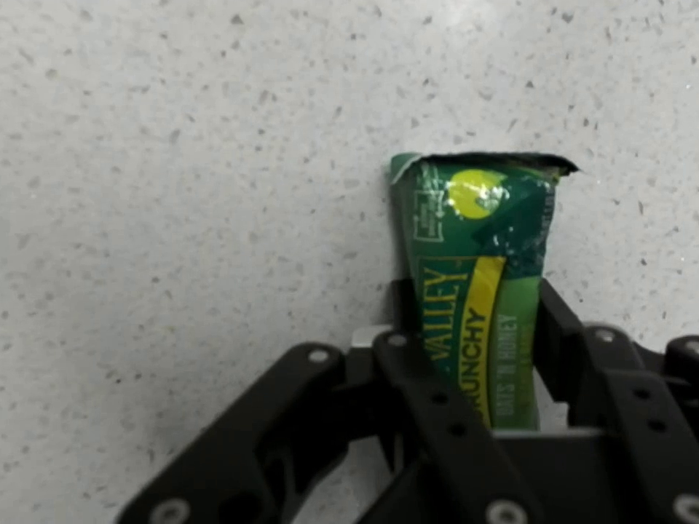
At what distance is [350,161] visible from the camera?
0.526 feet

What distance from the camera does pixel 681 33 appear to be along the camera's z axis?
15.6 centimetres

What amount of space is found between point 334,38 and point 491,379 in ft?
0.354

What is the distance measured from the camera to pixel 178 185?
160 millimetres

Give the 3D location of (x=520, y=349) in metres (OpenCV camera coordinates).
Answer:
(0.049, 0.025, 0.150)

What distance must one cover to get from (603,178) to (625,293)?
40mm

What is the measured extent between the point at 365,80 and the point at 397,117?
14 mm

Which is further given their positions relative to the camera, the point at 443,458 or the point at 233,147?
the point at 233,147

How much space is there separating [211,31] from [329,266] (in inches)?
2.98

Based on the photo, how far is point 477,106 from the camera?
158 mm

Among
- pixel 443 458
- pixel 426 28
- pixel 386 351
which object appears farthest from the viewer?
pixel 426 28

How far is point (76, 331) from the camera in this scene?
0.169m

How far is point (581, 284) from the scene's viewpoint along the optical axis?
0.567ft

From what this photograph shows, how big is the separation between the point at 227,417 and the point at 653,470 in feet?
0.233

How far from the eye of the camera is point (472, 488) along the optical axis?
2.86 inches

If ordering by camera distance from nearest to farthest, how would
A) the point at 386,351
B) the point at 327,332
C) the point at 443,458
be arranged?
the point at 443,458 → the point at 386,351 → the point at 327,332

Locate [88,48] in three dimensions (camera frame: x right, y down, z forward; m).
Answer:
(-0.072, -0.059, 0.150)

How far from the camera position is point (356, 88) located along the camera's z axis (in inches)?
6.12

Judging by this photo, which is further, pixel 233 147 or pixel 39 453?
pixel 39 453

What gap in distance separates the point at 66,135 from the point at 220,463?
0.371ft

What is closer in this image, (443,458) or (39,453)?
(443,458)

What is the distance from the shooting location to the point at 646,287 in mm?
174

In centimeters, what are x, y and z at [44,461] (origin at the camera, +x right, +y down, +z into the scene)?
(-9.9, 6.5, 17.9)
